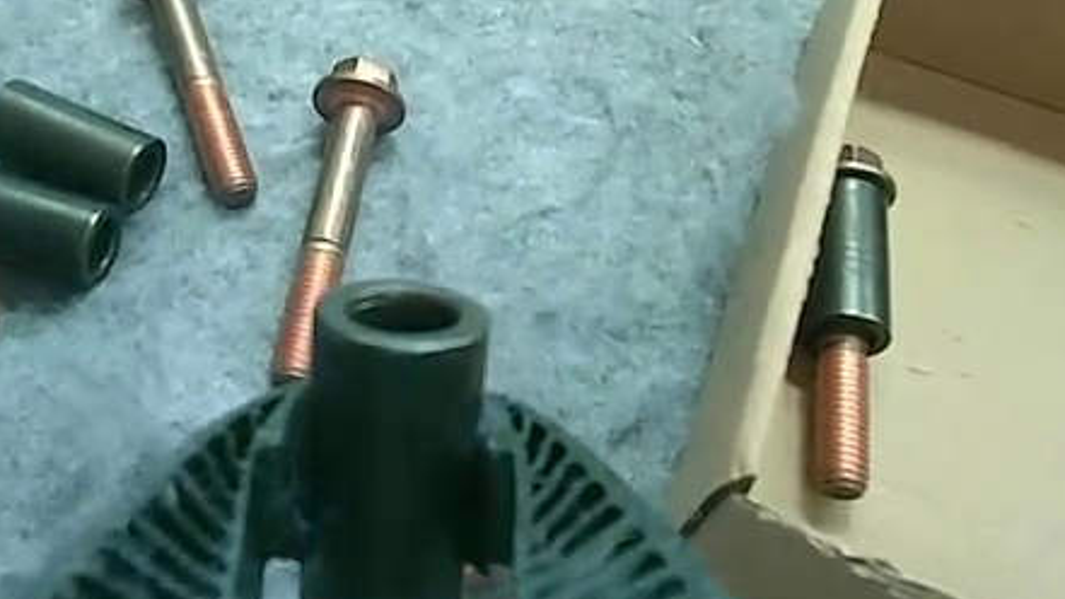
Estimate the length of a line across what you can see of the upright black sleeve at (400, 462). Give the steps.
Physical size ≈ 2.2 cm
Opposite edges: (290, 469), (494, 457)
Size in the image = √((494 - 290)² + (469 - 457)²) = 204 px
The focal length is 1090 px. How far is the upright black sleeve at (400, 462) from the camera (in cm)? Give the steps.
Depth = focal length · physical size / size in the image = 1090 · 2.2 / 204 = 11.8 cm
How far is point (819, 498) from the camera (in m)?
0.205
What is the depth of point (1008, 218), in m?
0.246
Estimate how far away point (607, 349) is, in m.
0.221
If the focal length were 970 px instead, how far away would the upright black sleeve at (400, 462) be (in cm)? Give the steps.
Depth = focal length · physical size / size in the image = 970 · 2.2 / 204 = 10.5 cm
